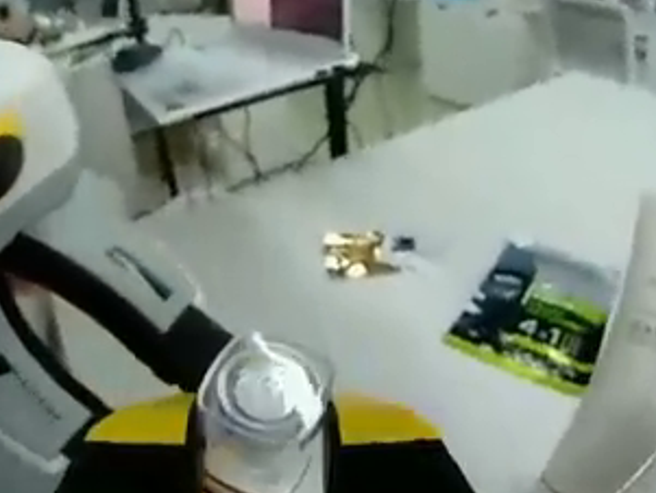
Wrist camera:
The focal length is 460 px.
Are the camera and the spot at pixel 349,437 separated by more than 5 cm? yep
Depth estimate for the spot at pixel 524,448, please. 25.2 cm
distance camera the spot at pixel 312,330 35.6 cm
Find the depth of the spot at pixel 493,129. 67.5 cm
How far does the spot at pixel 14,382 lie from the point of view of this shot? 10.9 cm
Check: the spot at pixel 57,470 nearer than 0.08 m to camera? nope
